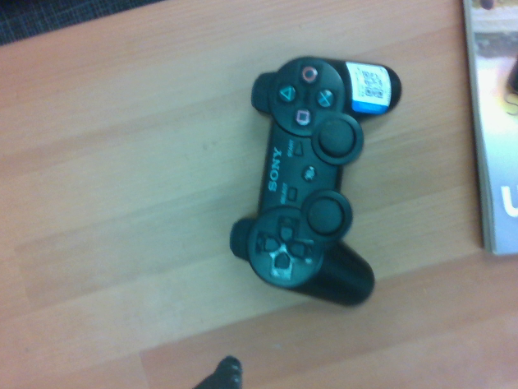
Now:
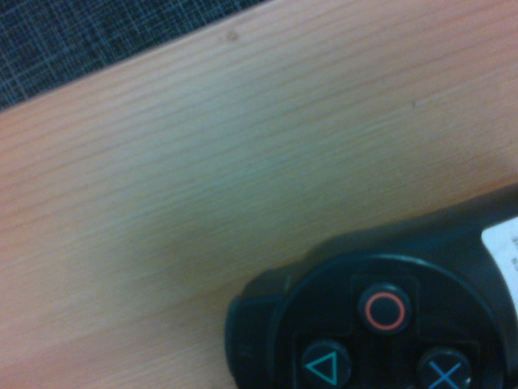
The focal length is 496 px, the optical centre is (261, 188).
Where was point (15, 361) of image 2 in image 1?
[126, 122]
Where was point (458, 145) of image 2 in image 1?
[314, 51]
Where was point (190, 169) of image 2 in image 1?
[208, 50]
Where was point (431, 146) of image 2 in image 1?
[304, 51]
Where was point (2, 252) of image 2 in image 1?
[128, 75]
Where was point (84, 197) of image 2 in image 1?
[164, 56]
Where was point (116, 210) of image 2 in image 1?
[177, 63]
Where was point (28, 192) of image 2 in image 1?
[142, 52]
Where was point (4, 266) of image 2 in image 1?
[128, 81]
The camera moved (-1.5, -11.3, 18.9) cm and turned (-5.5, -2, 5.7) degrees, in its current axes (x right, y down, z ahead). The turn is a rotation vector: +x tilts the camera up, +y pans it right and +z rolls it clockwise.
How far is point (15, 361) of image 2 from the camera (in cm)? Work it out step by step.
In image 1: (126, 122)
Lens distortion: small
Corrected for the turn = (126, 122) rotated by (5.5, 2, -5.7) degrees = (134, 87)
Shift in y = 87 − 361 = -274 px
Pixels from centre = 87 − 188 = -101 px
Depth = (focal length × move down − pixels from centre × move ahead) ÷ shift = (496 × (-11.3) − (-101) × 18.9) ÷ (-274) = (-5604.8 − (-1908.9)) ÷ (-274) = -3695.9 ÷ (-274) = 13.5 cm
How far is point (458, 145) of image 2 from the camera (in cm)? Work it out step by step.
In image 1: (314, 51)
Lens distortion: small
Corrected for the turn = (314, 51) rotated by (5.5, 2, -5.7) degrees = (317, -8)
Shift in y = -8 − 145 = -153 px
Pixels from centre = -8 − 188 = -196 px
Depth = (focal length × move down − pixels from centre × move ahead) ÷ shift = (496 × (-11.3) − (-196) × 18.9) ÷ (-153) = (-5604.8 − (-3704.4)) ÷ (-153) = -1900.4 ÷ (-153) = 12.4 cm
